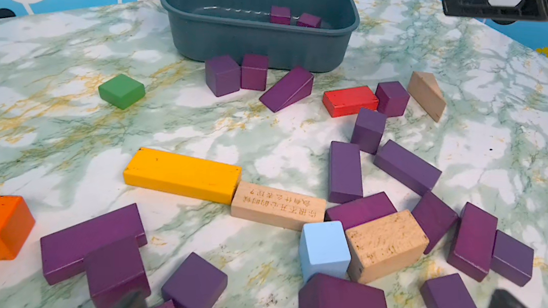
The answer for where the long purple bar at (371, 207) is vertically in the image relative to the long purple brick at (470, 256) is up.
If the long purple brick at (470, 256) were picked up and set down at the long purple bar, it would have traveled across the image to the left.
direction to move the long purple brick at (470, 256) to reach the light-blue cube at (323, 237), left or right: left
